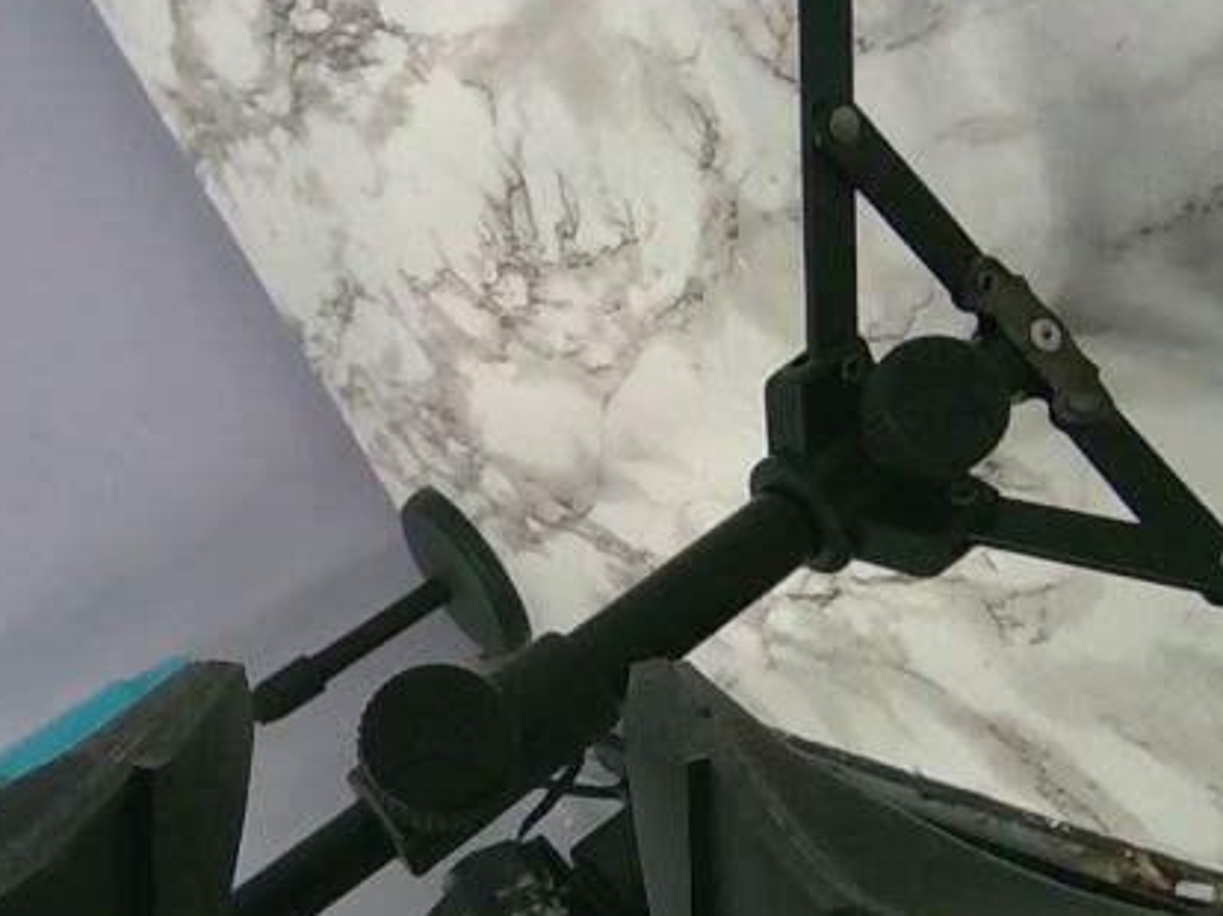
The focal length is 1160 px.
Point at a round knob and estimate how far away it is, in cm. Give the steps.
Position in the image: (934, 409)
Edges: (864, 407), (1008, 407)
Size in the image = 1008 - 864 = 144 px
Real size ≈ 2.2 cm
Distance = focal length * real size / size in the image = 1160 * 2.2 / 144 = 17.7 cm
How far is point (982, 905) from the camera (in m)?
0.07
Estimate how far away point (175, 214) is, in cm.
74.9
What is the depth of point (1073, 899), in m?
0.07
